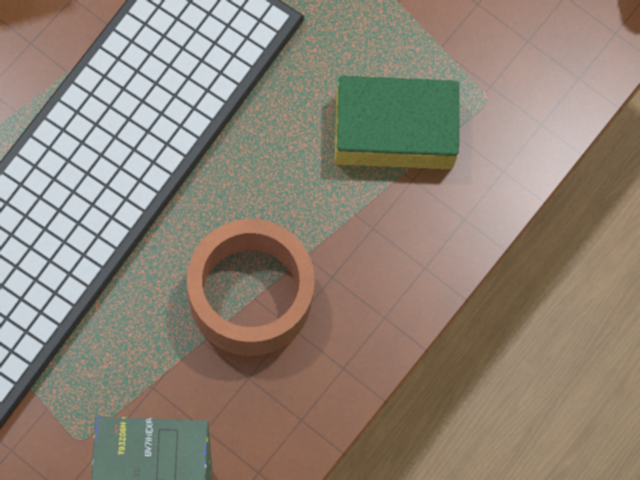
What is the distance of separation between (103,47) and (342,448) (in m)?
0.38

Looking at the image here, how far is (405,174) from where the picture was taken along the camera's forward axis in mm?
1443

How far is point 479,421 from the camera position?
2.07 m

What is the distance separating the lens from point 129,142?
55.99 inches

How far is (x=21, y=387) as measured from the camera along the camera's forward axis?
4.470 feet

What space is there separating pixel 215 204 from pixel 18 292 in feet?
0.57

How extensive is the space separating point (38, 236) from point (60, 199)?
0.04 meters

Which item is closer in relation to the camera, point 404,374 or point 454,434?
point 404,374

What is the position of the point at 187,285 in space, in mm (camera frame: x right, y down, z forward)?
(-102, 35, 1357)

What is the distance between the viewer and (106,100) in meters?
1.43

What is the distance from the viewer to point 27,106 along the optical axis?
144.5 cm

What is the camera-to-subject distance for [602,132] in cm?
146.4

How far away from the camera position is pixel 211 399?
1.38 metres

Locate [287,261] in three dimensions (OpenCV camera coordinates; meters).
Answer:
(-0.026, 0.017, 1.400)

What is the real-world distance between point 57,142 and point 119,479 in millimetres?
363

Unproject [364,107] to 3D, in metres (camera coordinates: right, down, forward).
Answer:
(0.036, -0.107, 1.417)

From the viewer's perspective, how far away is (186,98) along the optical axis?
4.709ft

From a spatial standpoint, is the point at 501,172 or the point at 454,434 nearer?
the point at 501,172

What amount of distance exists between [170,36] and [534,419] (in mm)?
821

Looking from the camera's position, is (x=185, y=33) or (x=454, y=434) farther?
(x=454, y=434)

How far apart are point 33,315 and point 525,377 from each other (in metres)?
0.86
